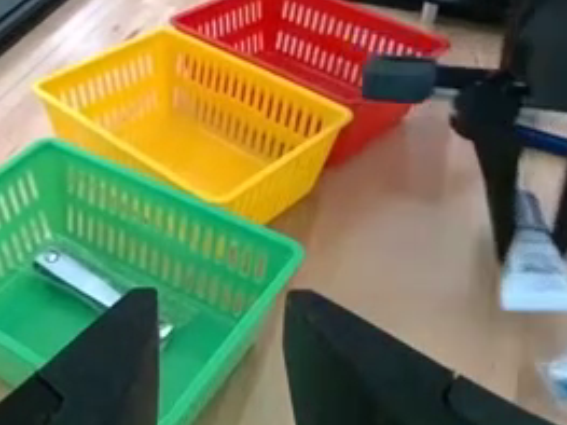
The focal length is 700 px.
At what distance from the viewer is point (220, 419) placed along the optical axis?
303 mm

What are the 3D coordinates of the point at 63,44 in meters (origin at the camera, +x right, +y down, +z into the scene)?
(-0.179, -0.138, 0.548)

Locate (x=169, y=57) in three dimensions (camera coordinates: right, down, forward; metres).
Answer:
(-0.077, -0.104, 0.460)

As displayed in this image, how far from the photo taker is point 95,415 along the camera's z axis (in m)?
0.065

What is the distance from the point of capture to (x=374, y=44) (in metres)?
0.504

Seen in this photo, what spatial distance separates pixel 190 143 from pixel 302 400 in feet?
1.204

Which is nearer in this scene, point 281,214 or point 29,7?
point 281,214

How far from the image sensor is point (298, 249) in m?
0.304

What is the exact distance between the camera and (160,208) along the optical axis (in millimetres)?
331

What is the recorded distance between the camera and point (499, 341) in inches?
14.05

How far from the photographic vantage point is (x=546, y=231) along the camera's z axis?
0.371m

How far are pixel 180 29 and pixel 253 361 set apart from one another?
239 mm

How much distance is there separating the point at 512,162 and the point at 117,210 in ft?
0.620

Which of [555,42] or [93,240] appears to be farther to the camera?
[93,240]

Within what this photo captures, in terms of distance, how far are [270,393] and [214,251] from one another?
2.70 inches

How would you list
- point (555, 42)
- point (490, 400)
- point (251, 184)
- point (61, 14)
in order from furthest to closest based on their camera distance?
point (61, 14) > point (251, 184) > point (555, 42) > point (490, 400)

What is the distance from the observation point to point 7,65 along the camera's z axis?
51.3cm

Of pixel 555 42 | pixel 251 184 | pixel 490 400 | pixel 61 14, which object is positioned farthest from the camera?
pixel 61 14

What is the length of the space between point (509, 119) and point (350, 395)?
275 millimetres

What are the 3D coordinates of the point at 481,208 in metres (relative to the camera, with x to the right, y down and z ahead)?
(0.113, -0.003, 0.434)

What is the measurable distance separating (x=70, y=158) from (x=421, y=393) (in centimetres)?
30.1

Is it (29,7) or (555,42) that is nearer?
(555,42)

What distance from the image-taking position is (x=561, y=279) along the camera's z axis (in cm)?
34.8
